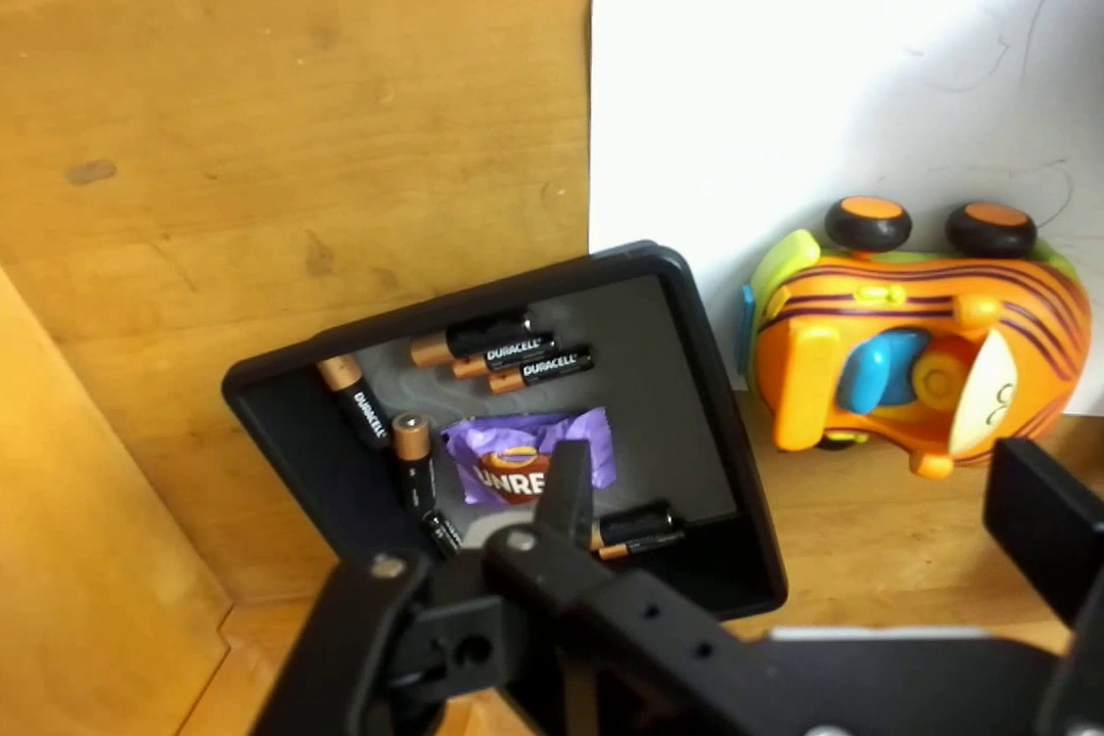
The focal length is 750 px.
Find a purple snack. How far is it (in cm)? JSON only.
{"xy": [501, 446], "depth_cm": 30.4}
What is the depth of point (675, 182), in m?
0.268
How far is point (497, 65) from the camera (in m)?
0.249
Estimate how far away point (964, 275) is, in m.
0.240
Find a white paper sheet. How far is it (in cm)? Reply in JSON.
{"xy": [932, 103], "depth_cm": 25.1}
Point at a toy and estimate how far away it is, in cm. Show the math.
Position in the image: (915, 349)
Edge pixels: (741, 329), (1087, 345)
Apparent size = √((1087 − 741)² + (345 − 329)²) = 346 px
Actual size ≈ 11.2 cm
Depth = focal length × actual size / apparent size = 750 × 11.2 / 346 = 24.3 cm
